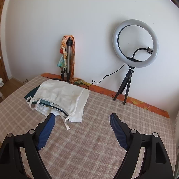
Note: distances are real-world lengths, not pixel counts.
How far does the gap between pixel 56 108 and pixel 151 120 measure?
0.532m

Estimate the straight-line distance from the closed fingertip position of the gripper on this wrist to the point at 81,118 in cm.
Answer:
24.1

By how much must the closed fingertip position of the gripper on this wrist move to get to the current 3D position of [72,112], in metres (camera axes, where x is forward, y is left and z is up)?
(0.206, 0.059, -0.057)

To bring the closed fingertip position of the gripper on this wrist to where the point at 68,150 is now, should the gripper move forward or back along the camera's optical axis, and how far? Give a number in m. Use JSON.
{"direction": "forward", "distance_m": 0.109}

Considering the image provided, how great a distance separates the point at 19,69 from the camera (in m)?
0.903

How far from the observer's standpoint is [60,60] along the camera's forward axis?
51.4 centimetres

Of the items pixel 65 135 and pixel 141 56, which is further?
pixel 141 56

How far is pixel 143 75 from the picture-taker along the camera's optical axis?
443 millimetres

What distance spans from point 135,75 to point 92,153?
1.541 feet

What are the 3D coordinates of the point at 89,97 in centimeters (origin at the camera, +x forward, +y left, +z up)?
(48.6, 0.0, -4.8)

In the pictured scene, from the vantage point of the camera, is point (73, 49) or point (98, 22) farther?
point (73, 49)

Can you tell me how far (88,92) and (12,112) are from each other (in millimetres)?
449

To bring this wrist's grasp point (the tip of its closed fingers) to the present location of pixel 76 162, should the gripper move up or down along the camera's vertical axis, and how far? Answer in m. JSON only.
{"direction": "down", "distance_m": 0.208}

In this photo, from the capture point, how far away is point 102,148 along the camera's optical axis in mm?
258

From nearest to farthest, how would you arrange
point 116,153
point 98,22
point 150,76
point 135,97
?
point 116,153 → point 98,22 → point 150,76 → point 135,97

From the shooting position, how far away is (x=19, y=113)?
1.027 ft

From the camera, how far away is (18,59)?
2.609 feet

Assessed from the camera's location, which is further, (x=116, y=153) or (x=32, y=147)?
(x=116, y=153)

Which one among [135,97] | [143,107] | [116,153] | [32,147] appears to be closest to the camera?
[32,147]

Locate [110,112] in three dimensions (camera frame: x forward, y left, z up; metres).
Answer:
(0.415, -0.107, -0.114)

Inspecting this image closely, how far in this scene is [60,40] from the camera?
502 millimetres

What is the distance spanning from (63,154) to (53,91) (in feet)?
0.973

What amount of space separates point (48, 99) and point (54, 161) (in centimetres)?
27.4

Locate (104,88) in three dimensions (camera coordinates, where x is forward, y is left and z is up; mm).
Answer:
(594, -103, 9)

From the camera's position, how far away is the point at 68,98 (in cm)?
38.3

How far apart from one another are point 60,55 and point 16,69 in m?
1.027

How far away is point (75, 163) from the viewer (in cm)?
20.2
